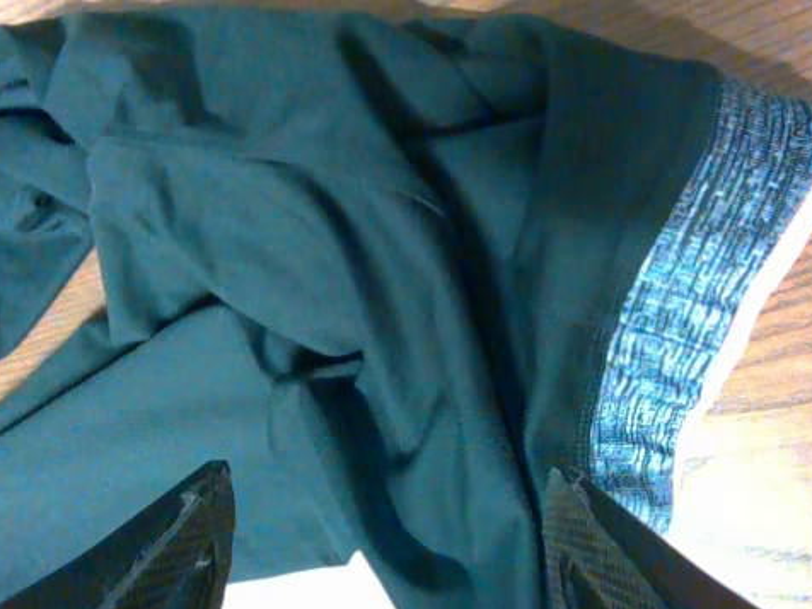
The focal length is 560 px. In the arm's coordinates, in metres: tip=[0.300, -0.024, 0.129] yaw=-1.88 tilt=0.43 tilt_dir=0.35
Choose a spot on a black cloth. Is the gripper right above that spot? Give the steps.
Black cloth: at (367, 195)
Where the gripper would land: (470, 378)
Error right in the picture ~ -0.039 m
Error up in the picture ~ 0.064 m
Picture right, in the arm's axes = (cos(yaw), sin(yaw)) = (cos(-1.88), sin(-1.88)) = (-0.304, -0.953)
Picture up, in the arm's axes = (-sin(yaw), cos(yaw)) = (0.953, -0.304)
Move = error right * picture right + error up * picture up = -0.039 * (-0.304, -0.953) + 0.064 * (0.953, -0.304) = (0.073, 0.018) m
New position = tip + move = (0.300, -0.024) + (0.073, 0.018) = (0.373, -0.006) m
Length of the move = sqrt(0.073**2 + 0.018**2) = 0.075 m
Lined up (within 0.02 m)? 0.075 >= 0.02, so no
